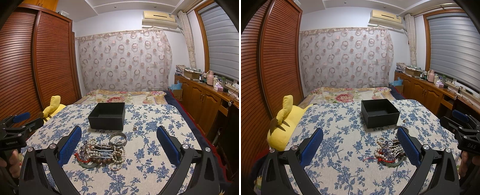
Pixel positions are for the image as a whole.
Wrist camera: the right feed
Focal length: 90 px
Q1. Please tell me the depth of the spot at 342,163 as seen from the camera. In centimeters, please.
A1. Looks like 20.3 centimeters.

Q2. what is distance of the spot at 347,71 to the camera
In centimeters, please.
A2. Estimated at 209.3 centimeters.

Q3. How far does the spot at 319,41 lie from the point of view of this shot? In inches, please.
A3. It's roughly 64.9 inches from the lens.

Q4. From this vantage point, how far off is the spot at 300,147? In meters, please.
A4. About 0.064 meters from the camera.

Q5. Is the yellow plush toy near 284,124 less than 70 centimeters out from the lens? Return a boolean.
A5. True

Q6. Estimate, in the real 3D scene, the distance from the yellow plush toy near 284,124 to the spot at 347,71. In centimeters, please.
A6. I get 189.0 centimeters.

